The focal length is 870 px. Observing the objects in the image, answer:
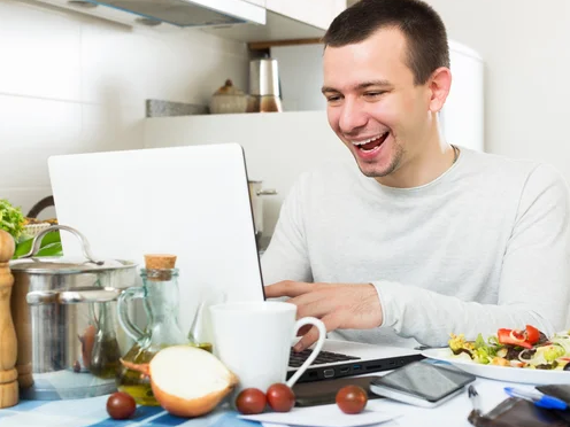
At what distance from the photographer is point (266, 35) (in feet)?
10.7

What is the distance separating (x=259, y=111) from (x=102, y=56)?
66 centimetres

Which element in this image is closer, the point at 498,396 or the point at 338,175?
the point at 498,396

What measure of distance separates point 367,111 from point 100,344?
771 millimetres

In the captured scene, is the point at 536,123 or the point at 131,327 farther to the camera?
the point at 536,123

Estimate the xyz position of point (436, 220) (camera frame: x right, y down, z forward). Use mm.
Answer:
(303, 15, 1756)

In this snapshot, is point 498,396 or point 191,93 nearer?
point 498,396

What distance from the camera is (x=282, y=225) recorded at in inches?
76.5

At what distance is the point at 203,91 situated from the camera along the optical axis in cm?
317

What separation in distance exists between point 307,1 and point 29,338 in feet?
6.93

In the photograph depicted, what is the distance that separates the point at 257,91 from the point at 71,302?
2141 millimetres

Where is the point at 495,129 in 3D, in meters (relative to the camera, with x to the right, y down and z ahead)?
(0.90, -0.36, 3.74)

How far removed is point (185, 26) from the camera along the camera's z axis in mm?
2699

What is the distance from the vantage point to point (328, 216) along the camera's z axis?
1.86m

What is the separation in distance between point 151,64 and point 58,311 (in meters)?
1.93

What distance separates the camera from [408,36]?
1.67 meters

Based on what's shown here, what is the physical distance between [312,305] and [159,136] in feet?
5.41

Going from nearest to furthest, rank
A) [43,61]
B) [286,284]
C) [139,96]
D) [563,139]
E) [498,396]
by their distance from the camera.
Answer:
[498,396] → [286,284] → [43,61] → [139,96] → [563,139]

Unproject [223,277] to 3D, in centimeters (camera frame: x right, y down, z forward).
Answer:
(-8, 8, 112)

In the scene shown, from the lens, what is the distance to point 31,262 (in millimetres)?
1077

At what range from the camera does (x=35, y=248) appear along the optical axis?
1.11 meters

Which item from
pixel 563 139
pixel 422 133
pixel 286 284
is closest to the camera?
pixel 286 284

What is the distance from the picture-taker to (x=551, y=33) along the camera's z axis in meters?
3.62
